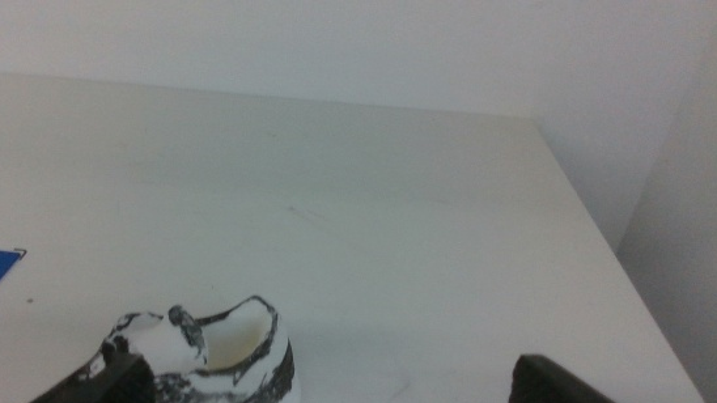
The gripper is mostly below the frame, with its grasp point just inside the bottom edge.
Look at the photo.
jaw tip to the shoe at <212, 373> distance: 117 millimetres.
